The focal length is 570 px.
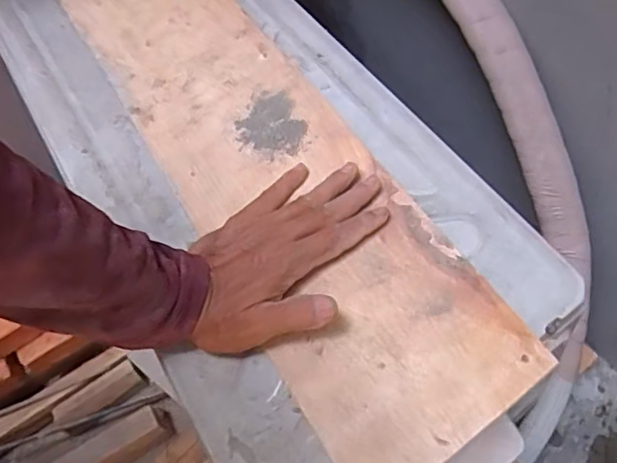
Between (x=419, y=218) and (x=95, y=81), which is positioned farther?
(x=95, y=81)

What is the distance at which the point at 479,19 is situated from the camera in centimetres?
57.0

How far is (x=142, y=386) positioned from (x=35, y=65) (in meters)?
0.546

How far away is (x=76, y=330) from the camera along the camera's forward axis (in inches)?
15.18

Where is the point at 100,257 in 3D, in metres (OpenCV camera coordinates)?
(-0.117, 0.014, 0.353)

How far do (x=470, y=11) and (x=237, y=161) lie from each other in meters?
0.297

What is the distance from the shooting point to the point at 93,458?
36.44 inches

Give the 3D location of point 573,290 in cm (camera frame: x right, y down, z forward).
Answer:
(19.0, 4.3, 39.1)

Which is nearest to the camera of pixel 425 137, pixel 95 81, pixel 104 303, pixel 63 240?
pixel 63 240

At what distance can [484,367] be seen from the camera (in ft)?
1.210

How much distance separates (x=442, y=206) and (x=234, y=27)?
0.282m

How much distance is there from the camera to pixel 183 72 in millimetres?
563

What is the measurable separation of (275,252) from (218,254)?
43 millimetres

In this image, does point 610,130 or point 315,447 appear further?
point 610,130

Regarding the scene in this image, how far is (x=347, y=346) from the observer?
0.400 m

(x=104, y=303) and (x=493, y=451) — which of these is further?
(x=493, y=451)

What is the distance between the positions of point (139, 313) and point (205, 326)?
0.042 metres

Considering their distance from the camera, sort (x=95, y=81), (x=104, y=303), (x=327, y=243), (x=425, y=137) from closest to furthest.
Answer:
(x=104, y=303) → (x=327, y=243) → (x=425, y=137) → (x=95, y=81)

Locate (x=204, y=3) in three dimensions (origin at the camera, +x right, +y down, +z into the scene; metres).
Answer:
(-0.104, -0.235, 0.594)

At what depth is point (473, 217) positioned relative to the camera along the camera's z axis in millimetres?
437

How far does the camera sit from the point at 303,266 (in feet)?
1.347

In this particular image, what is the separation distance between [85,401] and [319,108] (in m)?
0.696

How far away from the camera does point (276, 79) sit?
1.749 ft
